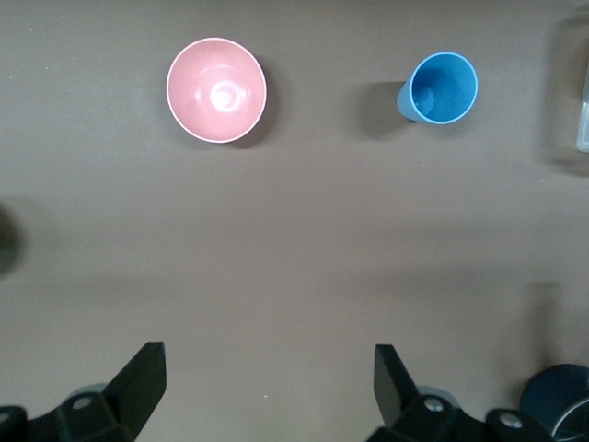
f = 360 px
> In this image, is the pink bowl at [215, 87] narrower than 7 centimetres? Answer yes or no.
No
